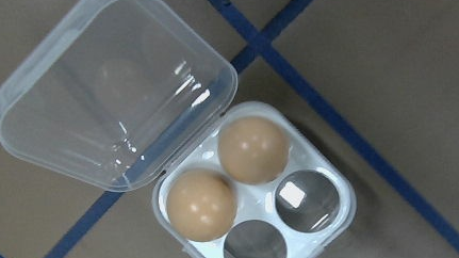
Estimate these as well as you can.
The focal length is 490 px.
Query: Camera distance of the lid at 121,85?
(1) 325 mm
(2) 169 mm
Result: 1
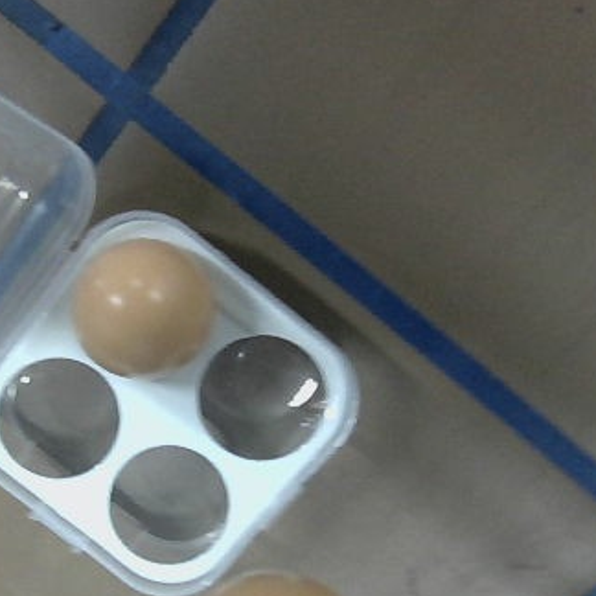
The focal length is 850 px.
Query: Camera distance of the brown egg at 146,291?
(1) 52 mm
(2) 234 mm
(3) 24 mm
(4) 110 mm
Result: 2
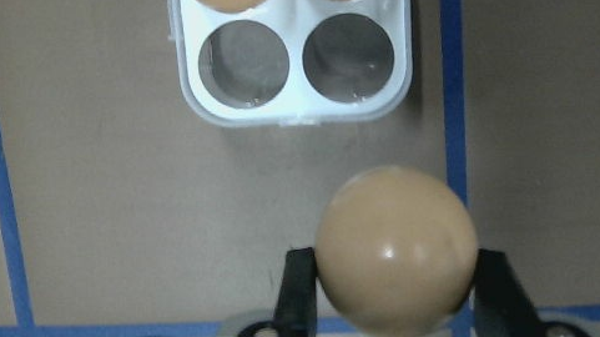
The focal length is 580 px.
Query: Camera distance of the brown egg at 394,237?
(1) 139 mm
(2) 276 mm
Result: 1
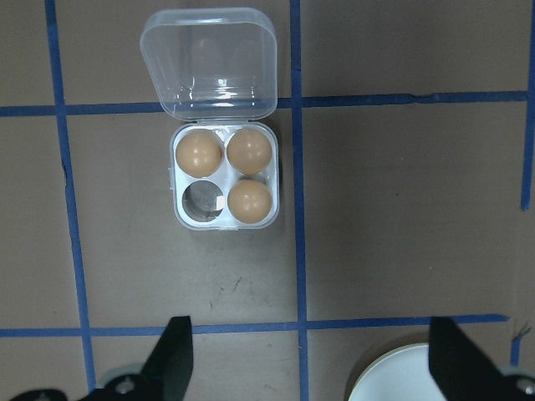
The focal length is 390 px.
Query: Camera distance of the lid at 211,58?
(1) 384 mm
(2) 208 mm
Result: 1
